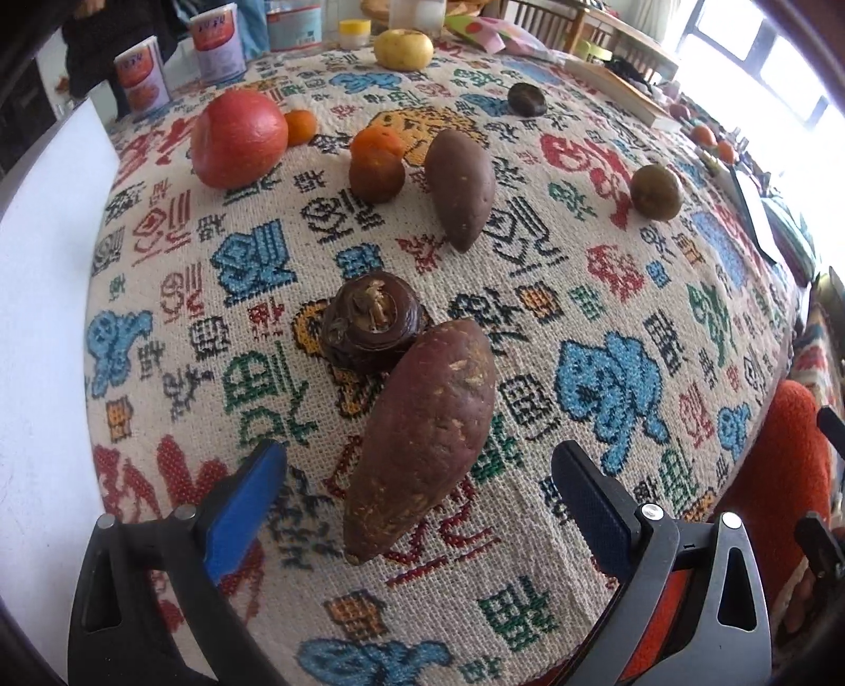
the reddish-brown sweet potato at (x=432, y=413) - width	3.5 cm
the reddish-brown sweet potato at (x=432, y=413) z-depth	9.3 cm
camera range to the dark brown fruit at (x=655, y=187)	17.6 cm
